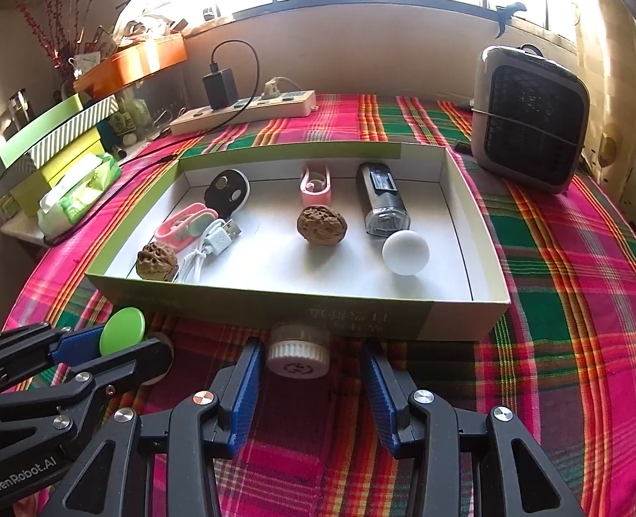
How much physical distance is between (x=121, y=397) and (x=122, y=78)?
0.556 meters

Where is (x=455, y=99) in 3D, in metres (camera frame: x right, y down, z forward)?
(0.273, -0.319, 0.432)

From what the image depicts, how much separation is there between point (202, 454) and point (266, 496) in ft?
0.195

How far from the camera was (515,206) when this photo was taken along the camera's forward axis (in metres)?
0.193

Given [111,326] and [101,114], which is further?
[101,114]

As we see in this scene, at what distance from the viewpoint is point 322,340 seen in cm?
11.0

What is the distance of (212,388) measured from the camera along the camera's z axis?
8.1 cm

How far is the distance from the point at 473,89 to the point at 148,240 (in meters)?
0.586

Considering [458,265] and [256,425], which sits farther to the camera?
[458,265]

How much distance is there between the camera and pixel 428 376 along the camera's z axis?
113 mm

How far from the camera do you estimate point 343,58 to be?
440 millimetres

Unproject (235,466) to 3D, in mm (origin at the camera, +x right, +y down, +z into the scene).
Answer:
(-36, 91, 92)

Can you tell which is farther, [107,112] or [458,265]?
[107,112]

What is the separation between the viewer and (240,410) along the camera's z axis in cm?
7.2

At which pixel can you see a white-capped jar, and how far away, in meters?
(297,350), 0.102 meters

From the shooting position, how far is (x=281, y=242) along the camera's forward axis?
0.595ft

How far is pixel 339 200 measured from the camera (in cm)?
20.5

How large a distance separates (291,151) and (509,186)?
20.4 centimetres
